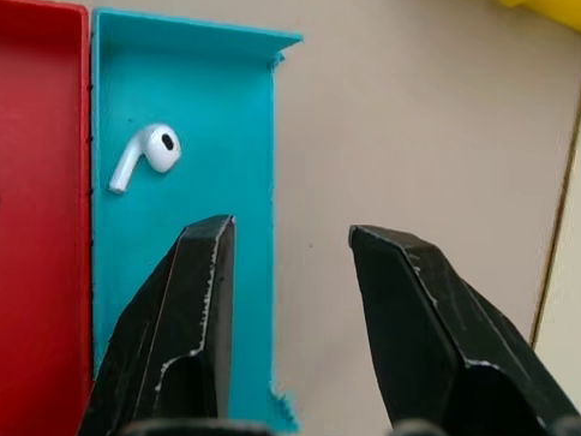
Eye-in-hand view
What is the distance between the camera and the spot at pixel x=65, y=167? 0.159 m from the camera.
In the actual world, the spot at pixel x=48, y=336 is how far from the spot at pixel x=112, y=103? Somewhere around 0.084 m.
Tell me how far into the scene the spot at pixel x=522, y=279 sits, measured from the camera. 0.261 m or so.
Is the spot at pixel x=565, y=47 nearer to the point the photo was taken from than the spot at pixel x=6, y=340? nope
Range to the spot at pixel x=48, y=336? Approximately 0.161 m.
